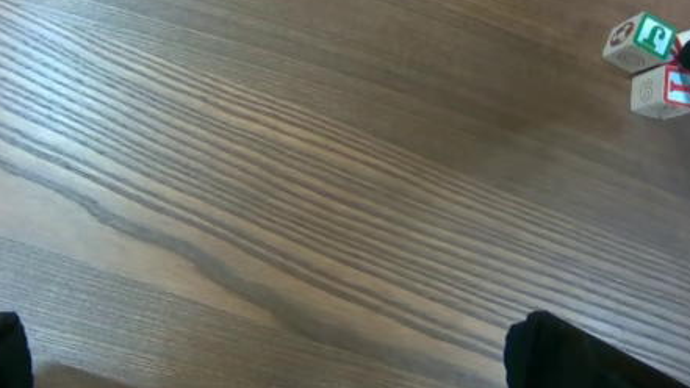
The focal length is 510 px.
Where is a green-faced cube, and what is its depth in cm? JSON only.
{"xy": [639, 49], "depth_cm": 36.8}
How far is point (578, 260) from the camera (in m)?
0.362
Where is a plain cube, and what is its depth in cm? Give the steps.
Position in the image: (667, 86)
Edges: (665, 64), (665, 118)
Apparent size = 118 − 64 = 54 px
True size ≈ 3.9 cm
Distance = focal length × true size ÷ apparent size = 510 × 3.9 ÷ 54 = 36.8 cm
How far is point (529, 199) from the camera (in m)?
0.367
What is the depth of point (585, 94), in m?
0.386
